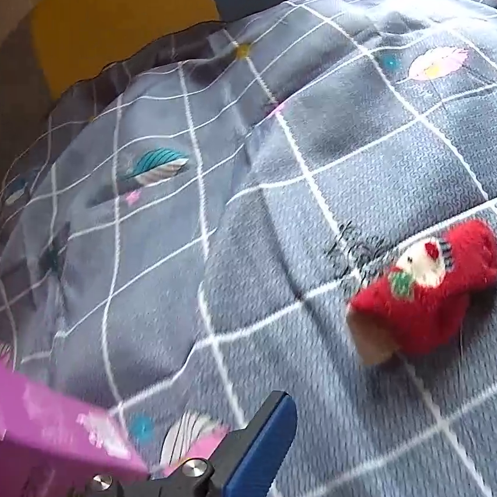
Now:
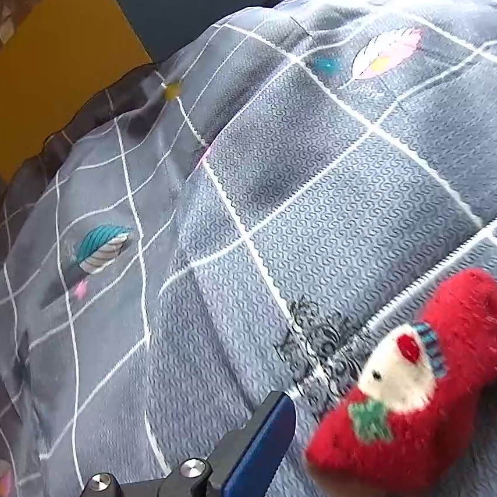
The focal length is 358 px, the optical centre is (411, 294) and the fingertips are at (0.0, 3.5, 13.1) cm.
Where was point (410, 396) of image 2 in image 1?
[429, 277]
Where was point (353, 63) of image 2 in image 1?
[411, 65]
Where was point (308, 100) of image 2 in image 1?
[372, 87]
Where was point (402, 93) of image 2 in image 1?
[446, 97]
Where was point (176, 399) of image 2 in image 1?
[230, 280]
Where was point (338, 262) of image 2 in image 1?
[381, 203]
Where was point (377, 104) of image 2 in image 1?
[426, 101]
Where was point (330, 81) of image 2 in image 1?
[391, 75]
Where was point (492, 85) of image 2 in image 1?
out of view
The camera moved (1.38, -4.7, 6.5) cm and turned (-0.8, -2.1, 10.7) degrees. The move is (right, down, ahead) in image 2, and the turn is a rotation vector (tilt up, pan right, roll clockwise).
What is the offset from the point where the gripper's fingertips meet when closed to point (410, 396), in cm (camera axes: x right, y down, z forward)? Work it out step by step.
Same point in image 1: (429, 277)
Lens distortion: small
Without the rotation = (429, 277) rotated by (0.8, 2.1, -10.7) degrees = (438, 268)
Disparity in y = 268 - 396 = -128 px
Pixels from centre = 268 - 294 = -26 px
Depth = (focal length × move down - pixels from centre × move ahead) / disparity = (358 × (-4.7) - (-26) × 6.5) / (-128) = (-1682.6 - (-169)) / (-128) = -1513.6 / (-128) = 11.8 cm
Right of the camera = (x - centre x) × depth / focal length = (410 - 411) × 11.8 / 358 = 0.0 cm
Down from the camera = (y - centre y) × depth / focal length = (396 - 294) × 11.8 / 358 = 3.4 cm
From the fingertips = (right, down, depth) - fingertips = (0.0, 3.4, 11.8) - (0.0, 3.5, 13.1) = (0.0, -0.1, -1.3) cm
Would closing now pinch that exact spot? yes
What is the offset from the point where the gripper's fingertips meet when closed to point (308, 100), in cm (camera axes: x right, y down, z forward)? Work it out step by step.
Same point in image 1: (372, 87)
Lens distortion: significant, but it mostly cancels in the depth
Without the rotation = (372, 87) rotated by (0.8, 2.1, -10.7) degrees = (347, 91)
Disparity in x = 347 - 308 = 39 px
Pixels from centre = 347 - 411 = -64 px
Depth = (focal length × move right - pixels from centre × move ahead) / disparity = (358 × 1.38 - (-64) × 6.5) / 39 = (494.04 - (-416)) / 39 = 910.04 / 39 = 23.3 cm
Right of the camera ≈ -7.7 cm
Down from the camera ≈ -14.6 cm
From the fingertips = (right, down, depth) - fingertips = (-7.7, -14.6, 23.3) - (0.0, 3.5, 13.1) = (-7.7, -18.1, 10.2) cm
Would closing now pinch that exact spot? no
